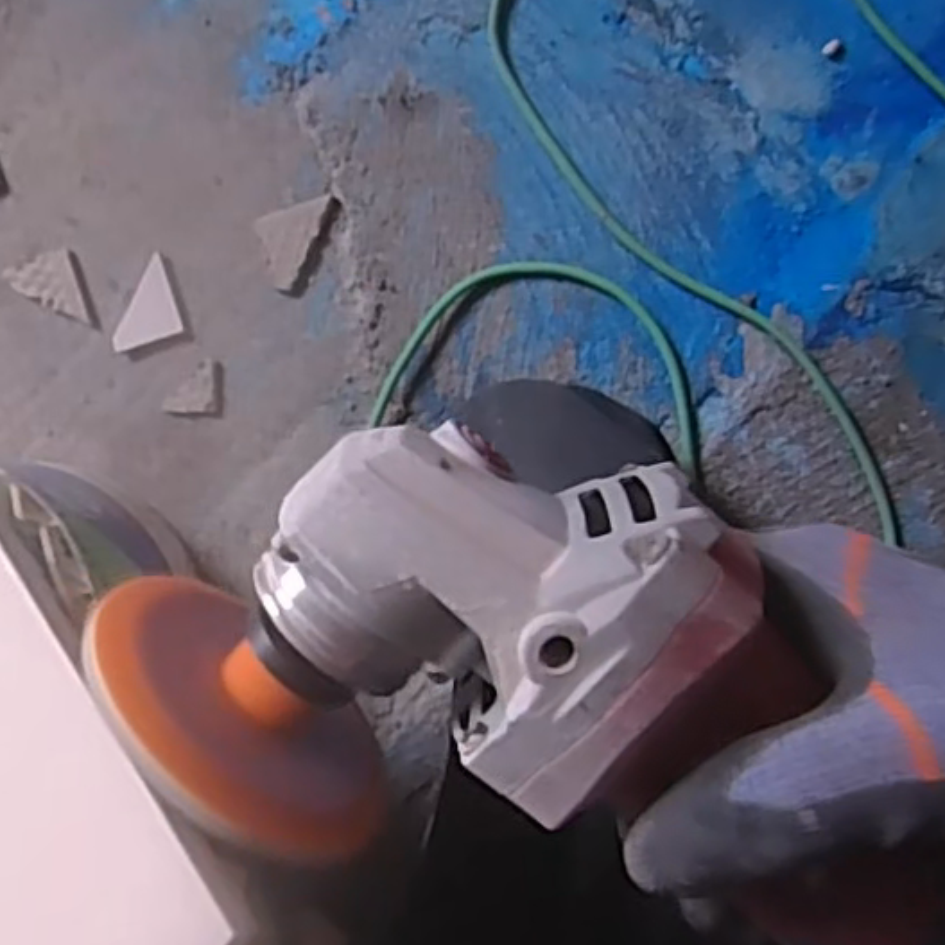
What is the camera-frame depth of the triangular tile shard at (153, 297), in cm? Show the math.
Opposite edges: (153, 253), (153, 346)
Physical size across the view ≈ 6.6 cm
Size in the image = 346 − 253 = 93 px
Focal length ≈ 1040 px
Depth = focal length × physical size ÷ size in the image = 1040 × 6.6 ÷ 93 = 73.8 cm
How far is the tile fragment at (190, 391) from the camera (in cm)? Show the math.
Opposite edges: (202, 359), (202, 416)
Physical size across the view ≈ 4.0 cm
Size in the image = 416 − 359 = 57 px
Depth = focal length × physical size ÷ size in the image = 1040 × 4.0 ÷ 57 = 73.0 cm
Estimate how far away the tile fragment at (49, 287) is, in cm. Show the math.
Opposite edges: (61, 247), (86, 325)
Physical size across the view ≈ 5.9 cm
Size in the image = √((86 − 61)² + (325 − 247)²) = 82 px
Depth = focal length × physical size ÷ size in the image = 1040 × 5.9 ÷ 82 = 74.8 cm
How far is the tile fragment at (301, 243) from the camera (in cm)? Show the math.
Opposite edges: (329, 193), (283, 294)
Physical size across the view ≈ 7.9 cm
Size in the image = √((329 − 283)² + (294 − 193)²) = 111 px
Depth = focal length × physical size ÷ size in the image = 1040 × 7.9 ÷ 111 = 74.0 cm
